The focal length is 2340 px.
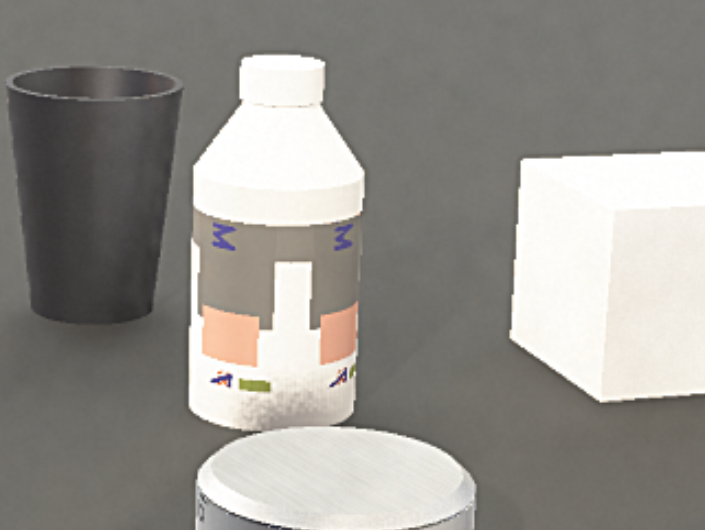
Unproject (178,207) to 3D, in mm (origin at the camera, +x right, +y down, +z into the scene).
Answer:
(-87, -29, 1168)

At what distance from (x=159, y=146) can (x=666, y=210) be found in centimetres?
21.1

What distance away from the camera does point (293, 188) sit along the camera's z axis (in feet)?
2.710

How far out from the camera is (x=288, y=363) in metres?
0.843

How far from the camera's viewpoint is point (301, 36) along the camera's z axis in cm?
166.8

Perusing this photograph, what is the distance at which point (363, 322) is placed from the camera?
0.988m

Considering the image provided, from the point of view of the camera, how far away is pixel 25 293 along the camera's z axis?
1.009 meters

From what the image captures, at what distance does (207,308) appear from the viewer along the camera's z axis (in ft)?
2.783

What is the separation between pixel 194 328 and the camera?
859mm

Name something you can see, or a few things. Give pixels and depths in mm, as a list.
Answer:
- cup [93,185]: 946 mm
- bottle [275,258]: 832 mm
- can [334,526]: 675 mm

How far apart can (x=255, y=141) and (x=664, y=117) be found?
2.111 ft

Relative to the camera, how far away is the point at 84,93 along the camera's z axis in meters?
1.001

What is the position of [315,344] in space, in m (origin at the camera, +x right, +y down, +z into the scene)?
(-0.013, 0.029, 0.844)
